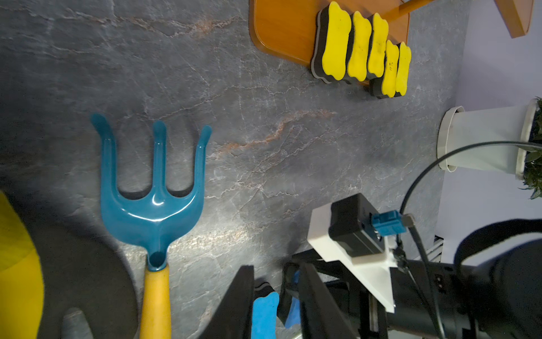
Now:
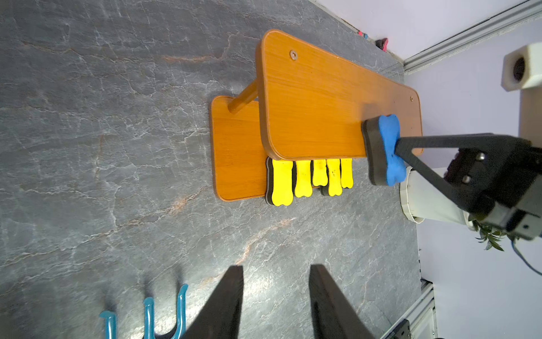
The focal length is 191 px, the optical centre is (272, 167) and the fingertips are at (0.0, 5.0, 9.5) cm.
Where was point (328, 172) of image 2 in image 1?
[386, 61]
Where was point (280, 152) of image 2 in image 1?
out of view
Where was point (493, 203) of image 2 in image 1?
out of view
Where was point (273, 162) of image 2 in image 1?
[330, 12]
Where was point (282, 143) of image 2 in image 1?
out of view
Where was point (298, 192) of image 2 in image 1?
[351, 68]
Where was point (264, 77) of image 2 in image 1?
out of view
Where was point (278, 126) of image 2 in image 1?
out of view
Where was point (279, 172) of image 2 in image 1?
[335, 31]
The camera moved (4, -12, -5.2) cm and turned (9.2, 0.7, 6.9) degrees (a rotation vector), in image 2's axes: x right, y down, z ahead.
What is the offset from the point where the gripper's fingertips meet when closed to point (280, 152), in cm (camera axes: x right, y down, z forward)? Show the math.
In image 1: out of view, so can't triangulate
Depth by eye ≈ 14.3 cm
Right of the camera = (x − centre x) × depth / focal length = (280 − 272) × 14.3 / 191 = 0.6 cm
Down from the camera = (y − centre y) × depth / focal length = (152 − 167) × 14.3 / 191 = -1.1 cm
Offset = (right, down, depth) − fingertips = (0.6, -1.1, 14.3) − (0.0, 5.0, 9.5) = (0.6, -6.1, 4.8) cm
Would the fingertips close on that exact spot? no
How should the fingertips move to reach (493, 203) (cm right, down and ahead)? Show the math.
In image 1: out of view, so can't triangulate
Depth by eye ≈ 14.4 cm
Right of the camera ≈ 16.8 cm
Down from the camera ≈ 2.6 cm
Offset = (right, down, depth) − fingertips = (16.8, 2.6, 14.4) − (0.0, 5.0, 9.5) = (16.8, -2.4, 4.9) cm
Would the fingertips close on that exact spot? no
